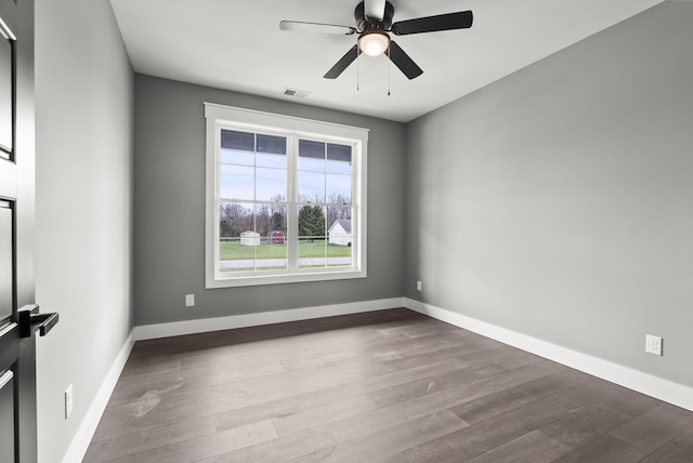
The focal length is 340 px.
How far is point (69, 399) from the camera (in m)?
1.584
